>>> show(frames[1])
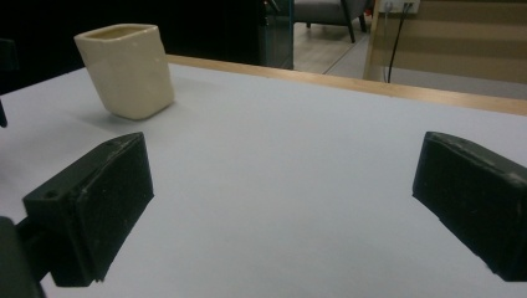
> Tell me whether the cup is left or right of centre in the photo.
left
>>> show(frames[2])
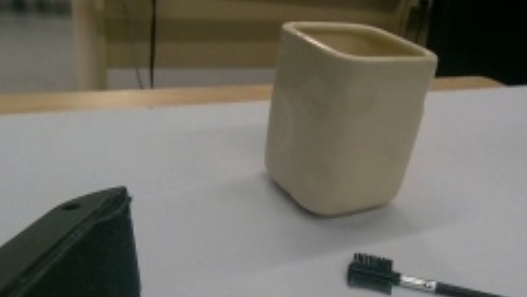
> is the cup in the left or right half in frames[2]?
right
